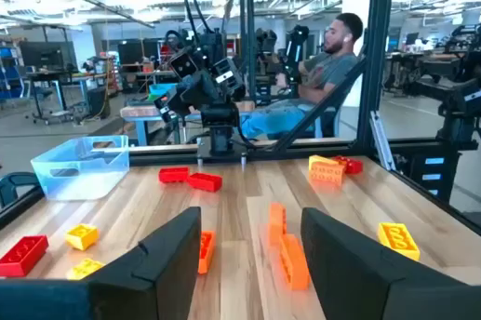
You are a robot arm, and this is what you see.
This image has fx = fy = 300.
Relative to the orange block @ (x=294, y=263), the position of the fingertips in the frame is higher.
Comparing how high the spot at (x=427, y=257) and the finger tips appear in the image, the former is lower.
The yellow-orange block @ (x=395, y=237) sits 13.9 inches from the gripper's fingertips.
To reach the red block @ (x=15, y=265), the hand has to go left.
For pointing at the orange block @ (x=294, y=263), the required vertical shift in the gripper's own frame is down.
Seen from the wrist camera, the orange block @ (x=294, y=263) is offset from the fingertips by 2.5 inches right.
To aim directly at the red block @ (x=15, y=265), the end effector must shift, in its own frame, down.
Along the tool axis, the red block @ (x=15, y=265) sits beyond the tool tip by 8.2 inches.
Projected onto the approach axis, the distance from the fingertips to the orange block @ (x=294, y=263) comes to 7.4 inches.
